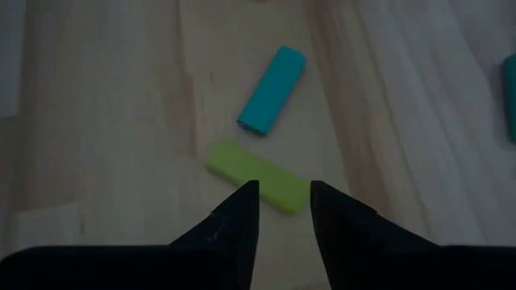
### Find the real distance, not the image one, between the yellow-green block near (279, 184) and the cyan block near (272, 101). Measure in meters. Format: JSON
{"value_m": 0.064}

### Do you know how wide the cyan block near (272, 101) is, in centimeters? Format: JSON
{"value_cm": 2.6}

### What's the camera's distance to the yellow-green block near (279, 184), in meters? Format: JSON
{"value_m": 0.183}

